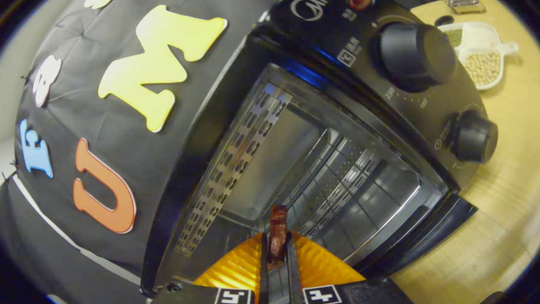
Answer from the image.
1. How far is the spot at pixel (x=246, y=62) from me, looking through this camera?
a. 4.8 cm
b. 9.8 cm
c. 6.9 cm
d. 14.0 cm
c
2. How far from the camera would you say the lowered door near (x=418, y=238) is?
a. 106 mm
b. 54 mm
a
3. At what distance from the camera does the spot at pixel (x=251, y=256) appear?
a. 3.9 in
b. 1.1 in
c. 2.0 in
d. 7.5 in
a
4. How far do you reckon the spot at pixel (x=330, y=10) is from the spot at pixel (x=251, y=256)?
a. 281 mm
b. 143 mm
b
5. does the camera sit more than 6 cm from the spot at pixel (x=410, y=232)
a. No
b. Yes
b
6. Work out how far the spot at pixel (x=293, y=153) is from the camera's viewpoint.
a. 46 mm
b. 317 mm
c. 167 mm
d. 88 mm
b
